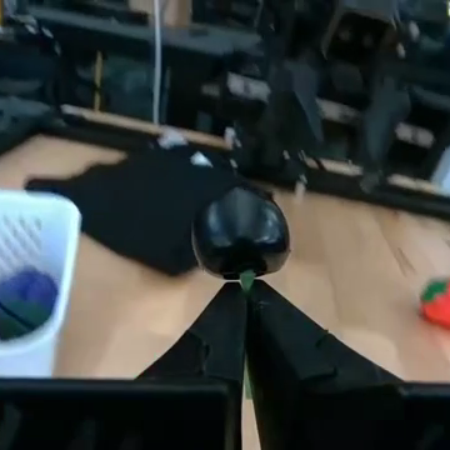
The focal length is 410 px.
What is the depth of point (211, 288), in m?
0.377
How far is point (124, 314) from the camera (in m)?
0.327
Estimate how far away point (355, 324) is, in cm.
36.9
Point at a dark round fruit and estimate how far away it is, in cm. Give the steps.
Pixel: (241, 231)
Endpoints: (192, 240), (286, 226)
Size in pixels = √((286 - 192)² + (240 - 226)²) = 95 px
Actual size ≈ 2.6 cm
Distance from the camera = focal length × actual size / size in pixels = 410 × 2.6 / 95 = 11.2 cm
